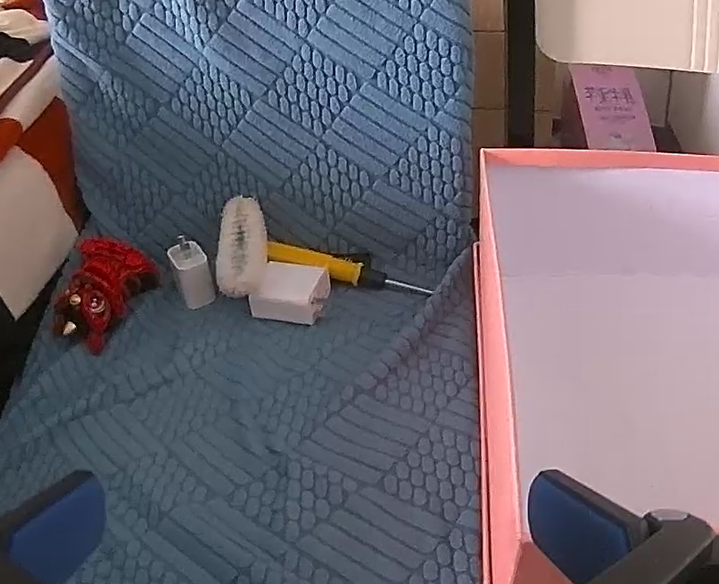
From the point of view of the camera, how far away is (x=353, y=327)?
545 millimetres

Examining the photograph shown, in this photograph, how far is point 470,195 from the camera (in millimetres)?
567

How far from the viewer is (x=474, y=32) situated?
525 millimetres

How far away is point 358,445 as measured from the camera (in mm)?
448

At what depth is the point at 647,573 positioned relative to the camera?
71 mm

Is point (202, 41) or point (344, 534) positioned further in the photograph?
point (202, 41)

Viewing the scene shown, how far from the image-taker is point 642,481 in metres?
0.402

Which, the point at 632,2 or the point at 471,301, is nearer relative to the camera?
the point at 632,2

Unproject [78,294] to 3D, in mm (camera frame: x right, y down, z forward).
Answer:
(-242, 0, 534)

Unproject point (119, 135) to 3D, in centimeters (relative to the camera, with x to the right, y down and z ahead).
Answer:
(-22.0, -14.8, 56.9)

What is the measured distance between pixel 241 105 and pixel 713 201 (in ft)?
1.364

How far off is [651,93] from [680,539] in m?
1.645

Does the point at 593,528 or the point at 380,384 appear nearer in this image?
the point at 593,528

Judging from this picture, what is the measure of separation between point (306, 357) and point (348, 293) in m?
0.082

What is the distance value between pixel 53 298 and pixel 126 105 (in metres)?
0.189

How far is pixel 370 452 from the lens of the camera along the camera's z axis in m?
0.441

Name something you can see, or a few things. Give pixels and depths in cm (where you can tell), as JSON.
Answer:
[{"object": "pink box", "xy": [495, 392]}, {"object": "blue mat", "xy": [236, 446], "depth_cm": 45.3}]

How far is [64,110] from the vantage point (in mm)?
598
